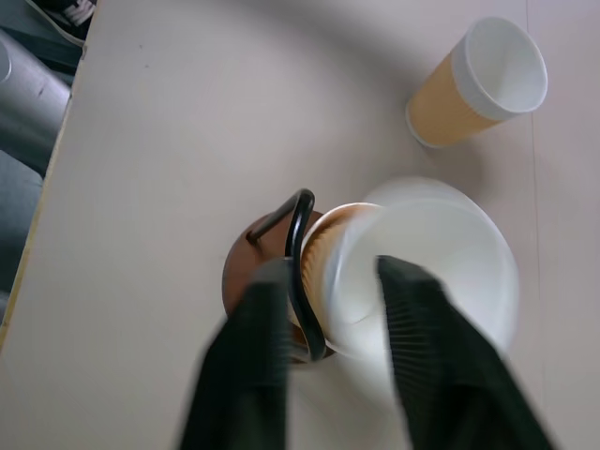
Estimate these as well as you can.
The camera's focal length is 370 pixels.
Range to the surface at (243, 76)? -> Roughly 28.2 centimetres from the viewpoint.
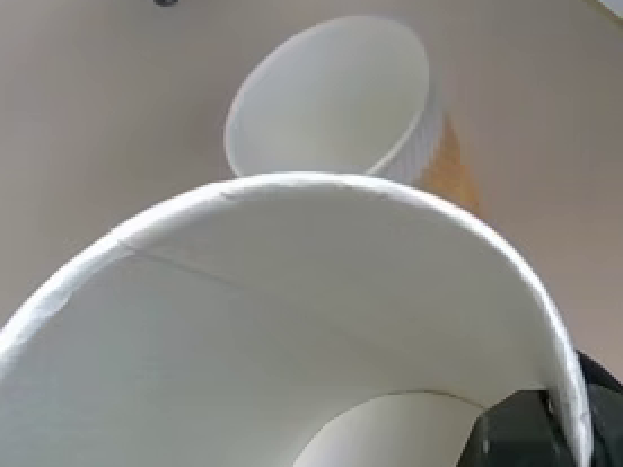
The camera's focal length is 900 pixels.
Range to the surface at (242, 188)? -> Roughly 8.9 centimetres from the viewpoint.
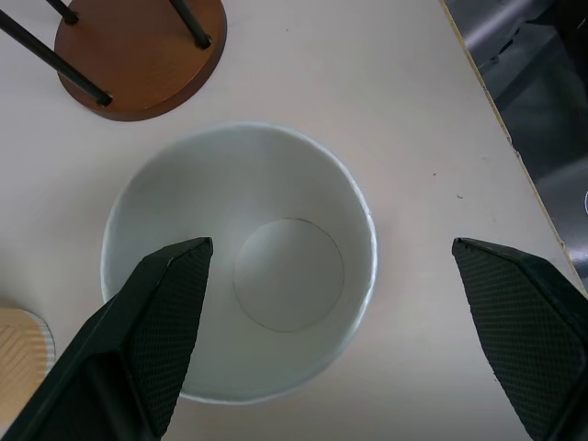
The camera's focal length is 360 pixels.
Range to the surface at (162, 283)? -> Roughly 7.0 centimetres from the viewpoint.
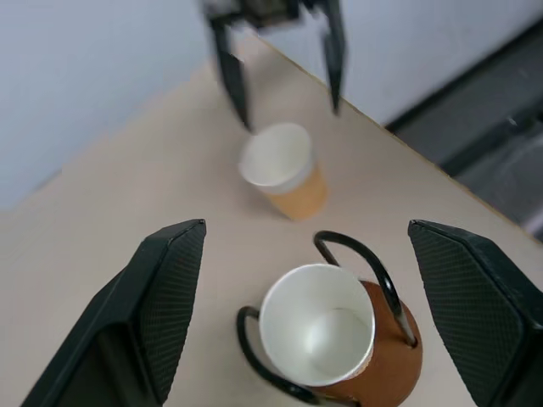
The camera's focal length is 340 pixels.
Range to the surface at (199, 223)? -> Roughly 10.0 centimetres from the viewpoint.
